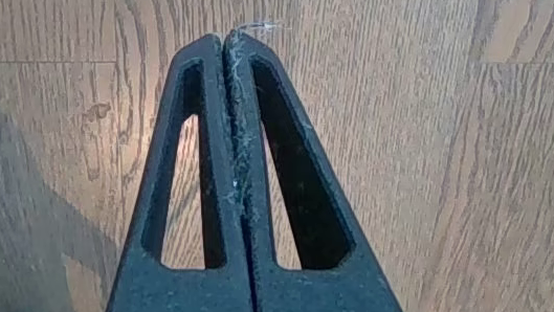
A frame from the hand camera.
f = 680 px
Depth comparison between the spot at (138, 96) and the spot at (506, 302): which is farther?
=> The spot at (506, 302).
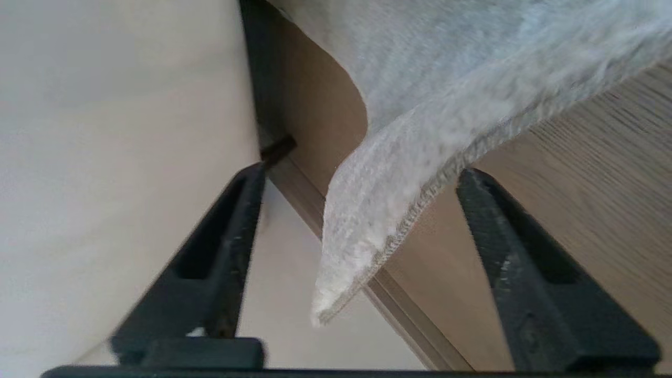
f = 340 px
Depth comparison between the spot at (71, 296) and the spot at (285, 291): which is farther?
=> The spot at (285, 291).
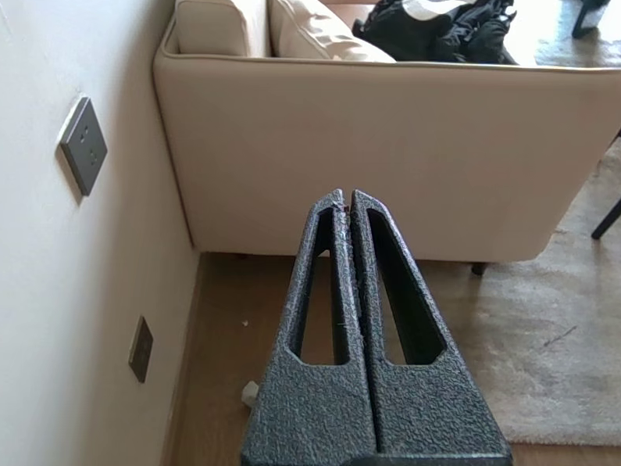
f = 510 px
Depth comparison between the spot at (28, 89) and the spot at (590, 342): which is farther?
=> The spot at (590, 342).
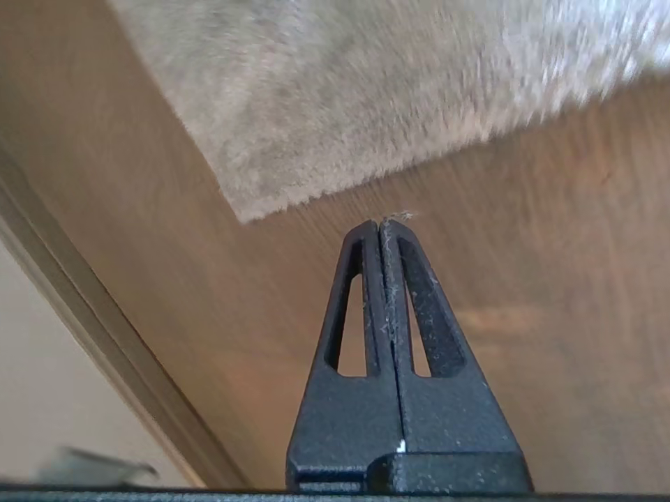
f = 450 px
Depth comparison between the spot at (563, 285) and the spot at (248, 245): which is farther?
=> The spot at (248, 245).
